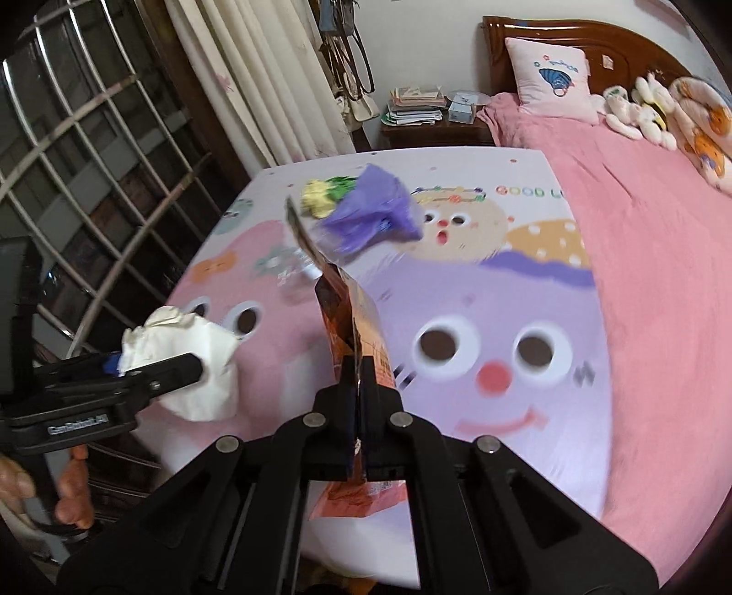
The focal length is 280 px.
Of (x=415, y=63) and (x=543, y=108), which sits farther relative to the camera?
(x=415, y=63)

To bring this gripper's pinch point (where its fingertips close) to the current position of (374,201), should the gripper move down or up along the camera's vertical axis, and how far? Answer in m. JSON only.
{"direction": "up", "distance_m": 0.144}

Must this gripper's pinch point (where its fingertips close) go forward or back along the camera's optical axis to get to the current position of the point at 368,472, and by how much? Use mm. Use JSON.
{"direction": "back", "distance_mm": 64}

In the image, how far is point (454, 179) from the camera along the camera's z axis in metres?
0.437

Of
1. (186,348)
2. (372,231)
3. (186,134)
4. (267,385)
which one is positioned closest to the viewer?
(186,348)

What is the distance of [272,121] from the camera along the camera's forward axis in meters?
0.705

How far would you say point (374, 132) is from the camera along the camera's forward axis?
4.345 ft

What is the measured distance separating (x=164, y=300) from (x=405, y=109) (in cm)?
117.8

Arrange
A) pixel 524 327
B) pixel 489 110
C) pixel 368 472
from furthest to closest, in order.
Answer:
pixel 489 110, pixel 524 327, pixel 368 472

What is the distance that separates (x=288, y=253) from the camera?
0.429 meters

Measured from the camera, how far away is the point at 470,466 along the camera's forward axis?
0.204 ft

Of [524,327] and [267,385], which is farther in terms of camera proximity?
[267,385]

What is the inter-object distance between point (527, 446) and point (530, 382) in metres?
0.062

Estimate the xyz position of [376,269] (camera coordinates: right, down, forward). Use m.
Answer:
(0.021, -0.024, 0.360)

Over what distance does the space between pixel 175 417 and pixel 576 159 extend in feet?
3.590

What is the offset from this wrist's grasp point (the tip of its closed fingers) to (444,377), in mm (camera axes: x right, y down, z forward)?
(81, 49, 124)

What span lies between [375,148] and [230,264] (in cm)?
123.3

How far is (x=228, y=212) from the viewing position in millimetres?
592

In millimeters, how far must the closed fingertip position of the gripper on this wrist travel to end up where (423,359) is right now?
159

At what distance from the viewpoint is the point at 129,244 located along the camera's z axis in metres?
0.567

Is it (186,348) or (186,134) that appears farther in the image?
(186,134)

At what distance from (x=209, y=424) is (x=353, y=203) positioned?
0.327 metres

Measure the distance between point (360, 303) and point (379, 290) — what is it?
0.195 metres

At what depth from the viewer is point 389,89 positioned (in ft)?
3.917

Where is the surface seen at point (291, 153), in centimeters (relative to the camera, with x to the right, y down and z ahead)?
(-21.6, -42.8, 80.2)

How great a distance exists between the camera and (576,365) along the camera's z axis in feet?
0.701

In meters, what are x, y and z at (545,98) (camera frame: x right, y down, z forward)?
(0.735, -0.756, 0.744)
